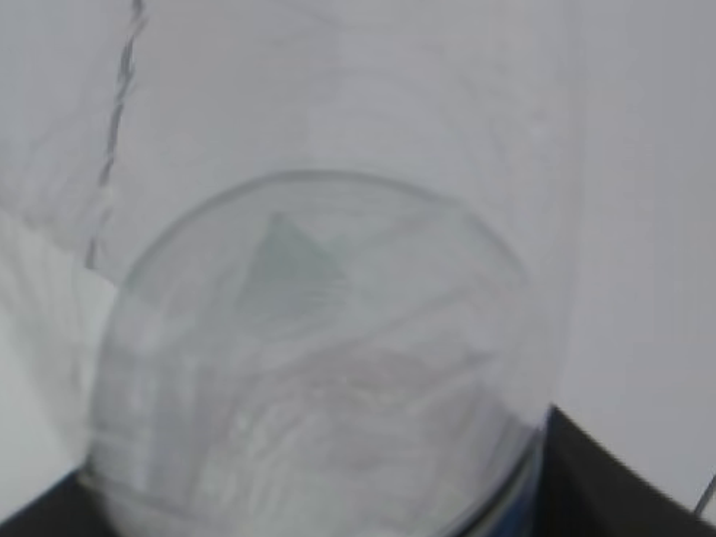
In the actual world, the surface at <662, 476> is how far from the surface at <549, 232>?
roughly 13.1 centimetres
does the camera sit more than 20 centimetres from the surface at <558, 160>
yep
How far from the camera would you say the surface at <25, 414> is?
roughly 36.8 centimetres
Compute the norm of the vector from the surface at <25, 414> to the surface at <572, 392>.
roughly 27.9 centimetres
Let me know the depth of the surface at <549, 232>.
roughly 34.3 centimetres
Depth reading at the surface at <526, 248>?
roughly 34.8 centimetres
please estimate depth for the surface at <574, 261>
roughly 34.3 centimetres
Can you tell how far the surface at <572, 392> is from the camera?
roughly 36.1 centimetres
